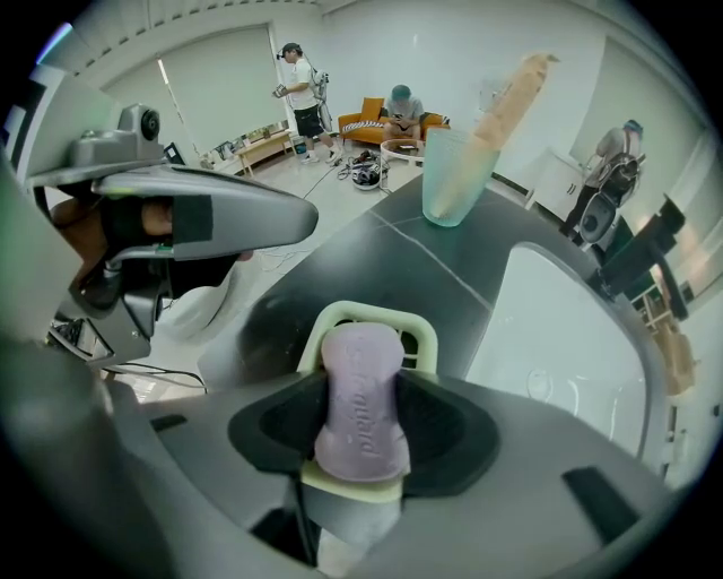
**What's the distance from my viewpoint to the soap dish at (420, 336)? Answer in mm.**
113 mm

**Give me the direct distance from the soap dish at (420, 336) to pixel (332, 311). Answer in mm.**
66 mm

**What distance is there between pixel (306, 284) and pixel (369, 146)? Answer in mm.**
3038 mm

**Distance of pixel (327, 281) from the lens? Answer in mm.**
160 mm

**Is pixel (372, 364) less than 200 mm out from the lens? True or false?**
true

